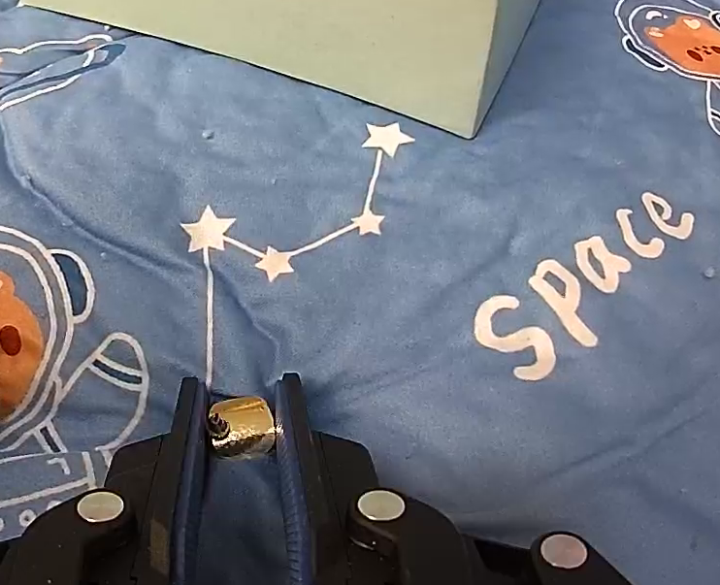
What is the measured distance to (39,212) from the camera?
0.141 metres

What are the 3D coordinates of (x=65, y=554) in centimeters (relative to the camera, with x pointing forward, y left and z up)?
(6.5, 3.6, -3.5)

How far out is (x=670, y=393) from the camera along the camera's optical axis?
12.2 centimetres

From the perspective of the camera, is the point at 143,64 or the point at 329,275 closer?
the point at 329,275

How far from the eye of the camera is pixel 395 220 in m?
0.146

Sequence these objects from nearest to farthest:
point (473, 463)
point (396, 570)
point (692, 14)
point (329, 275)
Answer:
point (396, 570), point (473, 463), point (329, 275), point (692, 14)

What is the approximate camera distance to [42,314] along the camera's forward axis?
12.5 cm

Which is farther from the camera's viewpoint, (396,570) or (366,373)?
(366,373)

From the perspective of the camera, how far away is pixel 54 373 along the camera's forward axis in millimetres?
118

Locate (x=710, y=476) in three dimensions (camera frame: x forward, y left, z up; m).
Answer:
(0.112, -0.080, -0.042)

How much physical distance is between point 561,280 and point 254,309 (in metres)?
0.073

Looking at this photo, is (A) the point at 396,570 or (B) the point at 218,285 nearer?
(A) the point at 396,570

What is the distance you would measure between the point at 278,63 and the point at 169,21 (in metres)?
0.043

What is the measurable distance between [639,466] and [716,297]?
52 mm

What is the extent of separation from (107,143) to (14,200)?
3.2 cm

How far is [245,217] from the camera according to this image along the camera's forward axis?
0.145 metres

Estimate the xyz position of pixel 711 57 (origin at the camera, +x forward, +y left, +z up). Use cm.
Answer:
(19.2, -14.3, 8.5)

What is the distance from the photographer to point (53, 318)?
0.410ft

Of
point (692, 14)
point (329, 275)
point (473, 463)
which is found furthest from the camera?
point (692, 14)

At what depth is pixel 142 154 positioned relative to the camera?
154 millimetres

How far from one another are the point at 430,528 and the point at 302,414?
0.036m

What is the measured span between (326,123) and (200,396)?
89 millimetres

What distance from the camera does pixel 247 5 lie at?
6.22 inches
